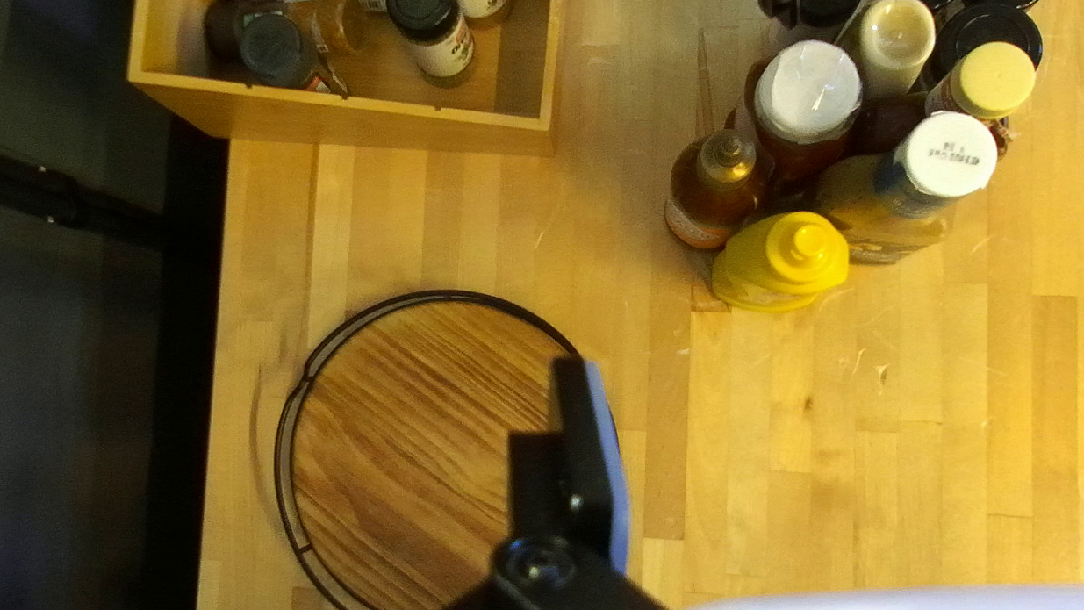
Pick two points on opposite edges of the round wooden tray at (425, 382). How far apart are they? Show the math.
Real span ≈ 24.0 cm
Edge pixels: (338, 605), (469, 292)
Apparent span = √((469 − 338)² + (605 − 292)²) = 339 px
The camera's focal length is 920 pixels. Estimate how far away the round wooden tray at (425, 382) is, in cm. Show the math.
Depth = focal length × real span / apparent span = 920 × 24.0 / 339 = 65.1 cm
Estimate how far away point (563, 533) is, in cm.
11.1
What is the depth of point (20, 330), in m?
0.720
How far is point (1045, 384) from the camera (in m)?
0.618
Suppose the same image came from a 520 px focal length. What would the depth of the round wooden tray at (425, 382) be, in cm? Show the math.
Depth = focal length × real span / apparent span = 520 × 24.0 / 339 = 36.8 cm
